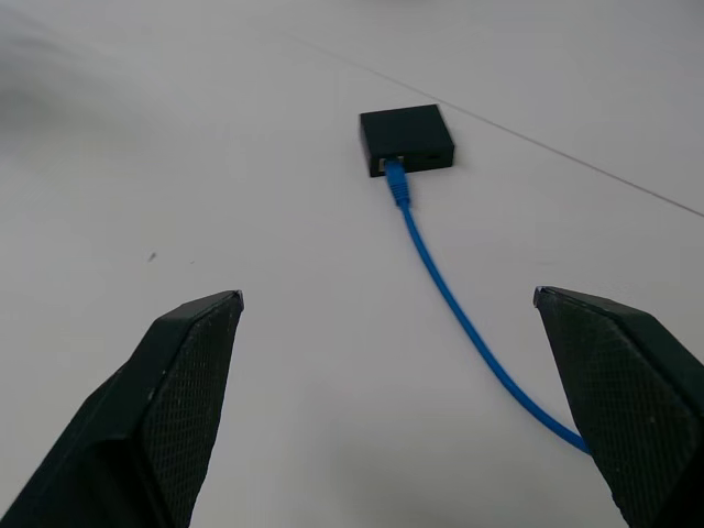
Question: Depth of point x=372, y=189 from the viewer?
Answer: Estimated at 26.8 centimeters.

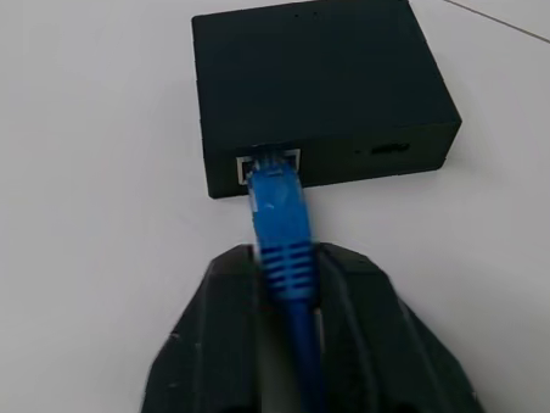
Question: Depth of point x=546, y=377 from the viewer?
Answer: Estimated at 9.5 centimeters.

